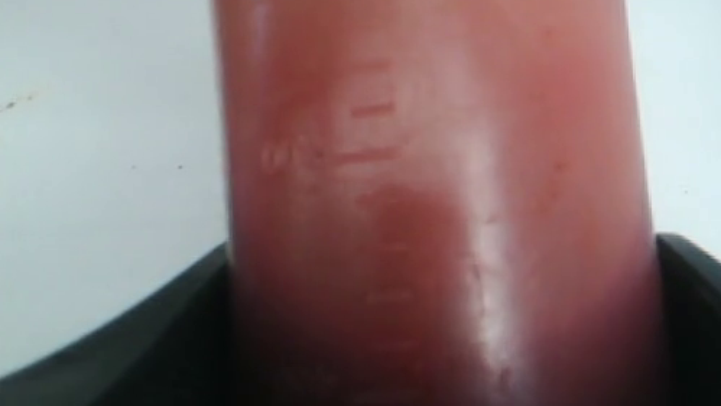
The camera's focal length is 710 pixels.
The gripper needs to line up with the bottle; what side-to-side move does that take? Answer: left 0.1 cm
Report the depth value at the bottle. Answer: 8.4 cm
